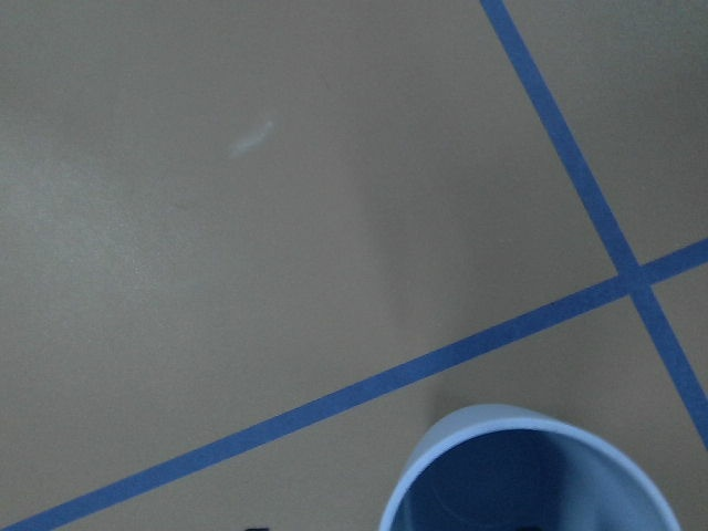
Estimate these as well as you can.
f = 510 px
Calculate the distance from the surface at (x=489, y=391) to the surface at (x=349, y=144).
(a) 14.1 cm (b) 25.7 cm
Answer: (a)
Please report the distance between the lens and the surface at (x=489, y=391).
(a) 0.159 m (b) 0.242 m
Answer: (b)
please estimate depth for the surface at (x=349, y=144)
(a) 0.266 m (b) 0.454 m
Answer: (a)
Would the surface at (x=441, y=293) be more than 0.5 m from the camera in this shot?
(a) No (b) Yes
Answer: (a)
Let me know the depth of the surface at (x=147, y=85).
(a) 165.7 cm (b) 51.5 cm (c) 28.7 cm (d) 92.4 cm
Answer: (c)
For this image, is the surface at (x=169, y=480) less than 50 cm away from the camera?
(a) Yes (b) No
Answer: (a)
